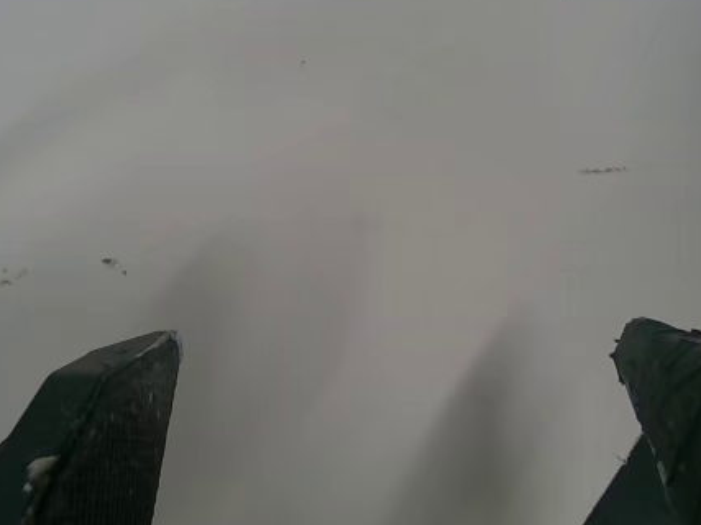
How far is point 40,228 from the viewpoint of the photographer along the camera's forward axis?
5.16 inches

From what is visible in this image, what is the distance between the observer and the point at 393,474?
0.131 meters

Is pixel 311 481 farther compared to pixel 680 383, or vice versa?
pixel 311 481

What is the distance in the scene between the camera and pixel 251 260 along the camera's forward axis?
139 millimetres

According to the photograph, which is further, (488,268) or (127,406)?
(488,268)

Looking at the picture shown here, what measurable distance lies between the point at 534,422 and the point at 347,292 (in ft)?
0.163

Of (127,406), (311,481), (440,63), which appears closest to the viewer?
(127,406)

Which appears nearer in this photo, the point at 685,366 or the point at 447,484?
the point at 685,366

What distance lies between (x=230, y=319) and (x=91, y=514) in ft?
0.224

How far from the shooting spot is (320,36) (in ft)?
0.517

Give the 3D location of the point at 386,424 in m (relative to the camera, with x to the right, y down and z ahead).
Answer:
(0.007, 0.034, 0.134)

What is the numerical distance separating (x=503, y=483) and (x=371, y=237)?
0.197ft

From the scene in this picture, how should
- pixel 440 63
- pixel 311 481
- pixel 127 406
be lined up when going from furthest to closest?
pixel 440 63
pixel 311 481
pixel 127 406

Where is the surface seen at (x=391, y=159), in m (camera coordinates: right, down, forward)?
(0.010, -0.024, 0.153)

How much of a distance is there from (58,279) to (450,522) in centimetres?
9.3

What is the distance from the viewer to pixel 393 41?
0.529 feet

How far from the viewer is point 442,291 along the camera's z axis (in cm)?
14.6

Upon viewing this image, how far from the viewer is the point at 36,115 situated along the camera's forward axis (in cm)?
13.8

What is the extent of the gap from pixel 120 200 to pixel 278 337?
0.044 meters

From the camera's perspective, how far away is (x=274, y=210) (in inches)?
5.64

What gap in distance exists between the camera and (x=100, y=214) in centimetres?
13.5

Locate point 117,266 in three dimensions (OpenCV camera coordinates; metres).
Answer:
(-0.047, 0.001, 0.132)

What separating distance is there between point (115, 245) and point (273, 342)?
3.8cm
